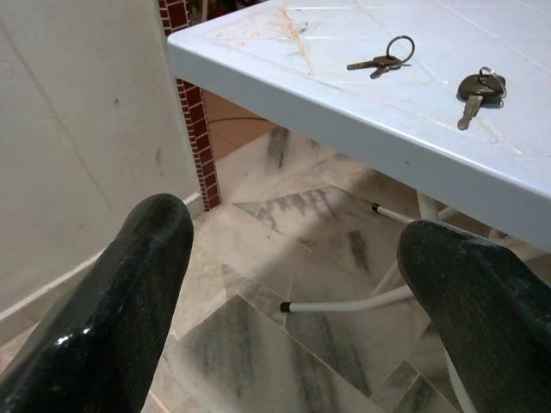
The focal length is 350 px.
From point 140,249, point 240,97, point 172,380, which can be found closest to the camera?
point 140,249

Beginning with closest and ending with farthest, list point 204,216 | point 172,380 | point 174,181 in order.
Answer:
point 172,380 → point 174,181 → point 204,216

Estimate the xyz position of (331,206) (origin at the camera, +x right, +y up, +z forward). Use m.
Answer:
(0.179, -0.004, 1.225)

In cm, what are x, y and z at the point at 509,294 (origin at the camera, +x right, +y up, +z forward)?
(4.2, -1.6, 6.4)

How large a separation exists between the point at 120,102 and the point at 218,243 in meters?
0.500

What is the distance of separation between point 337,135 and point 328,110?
23mm

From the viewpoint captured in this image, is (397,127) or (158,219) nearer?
(158,219)

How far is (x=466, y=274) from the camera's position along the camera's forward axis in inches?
2.90

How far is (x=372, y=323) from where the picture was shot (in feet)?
3.047

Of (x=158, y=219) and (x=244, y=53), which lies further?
(x=244, y=53)

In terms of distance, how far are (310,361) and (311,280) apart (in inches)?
8.84

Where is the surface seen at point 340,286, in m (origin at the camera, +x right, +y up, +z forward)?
(0.174, -0.232, 1.002)

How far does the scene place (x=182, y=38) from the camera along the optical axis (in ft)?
1.338

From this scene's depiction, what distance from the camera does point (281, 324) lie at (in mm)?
932

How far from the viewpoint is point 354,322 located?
0.932 metres

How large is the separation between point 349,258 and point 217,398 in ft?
1.724

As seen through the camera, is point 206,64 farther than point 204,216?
No

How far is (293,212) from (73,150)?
26.66 inches

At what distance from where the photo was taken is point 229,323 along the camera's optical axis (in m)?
0.939

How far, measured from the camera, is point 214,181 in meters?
1.158

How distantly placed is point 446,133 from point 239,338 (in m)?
0.795

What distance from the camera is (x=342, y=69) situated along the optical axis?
0.344m

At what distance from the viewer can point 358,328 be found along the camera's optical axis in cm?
92.1
